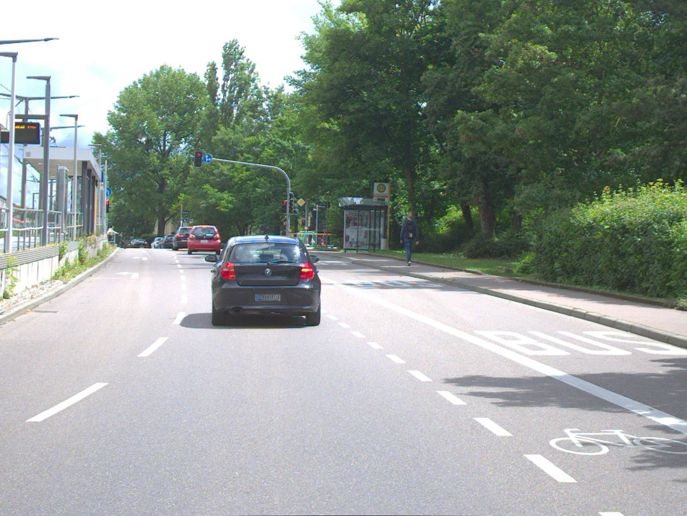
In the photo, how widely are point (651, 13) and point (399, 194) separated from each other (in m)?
33.0

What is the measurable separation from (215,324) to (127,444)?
13.3m

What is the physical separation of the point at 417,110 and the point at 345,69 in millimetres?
3987

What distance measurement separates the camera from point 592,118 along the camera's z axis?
37670 millimetres

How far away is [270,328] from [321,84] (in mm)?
49904

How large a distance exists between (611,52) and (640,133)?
2566mm

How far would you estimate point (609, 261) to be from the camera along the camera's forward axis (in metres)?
32.9

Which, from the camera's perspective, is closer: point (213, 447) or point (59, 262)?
point (213, 447)

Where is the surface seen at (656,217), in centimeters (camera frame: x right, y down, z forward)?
(630, -81, 2957)

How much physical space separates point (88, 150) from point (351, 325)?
98.0 feet

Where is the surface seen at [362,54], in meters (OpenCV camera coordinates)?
(0.90, -9.70, 70.80)

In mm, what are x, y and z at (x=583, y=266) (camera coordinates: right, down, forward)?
(5762, 213, 35307)

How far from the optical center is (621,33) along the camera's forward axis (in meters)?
40.4

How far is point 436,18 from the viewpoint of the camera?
72401mm

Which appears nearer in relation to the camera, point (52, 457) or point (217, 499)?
point (217, 499)

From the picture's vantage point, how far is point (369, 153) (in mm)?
71108

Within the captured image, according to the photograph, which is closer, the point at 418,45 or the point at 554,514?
the point at 554,514

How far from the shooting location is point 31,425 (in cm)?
1149

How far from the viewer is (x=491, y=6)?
2222 inches

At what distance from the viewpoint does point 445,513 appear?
8033mm

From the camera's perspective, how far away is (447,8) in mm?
70083

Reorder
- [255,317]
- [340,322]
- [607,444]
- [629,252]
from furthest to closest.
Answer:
[629,252] → [340,322] → [255,317] → [607,444]

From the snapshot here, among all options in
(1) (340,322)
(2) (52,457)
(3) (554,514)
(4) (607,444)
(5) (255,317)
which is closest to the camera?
(3) (554,514)
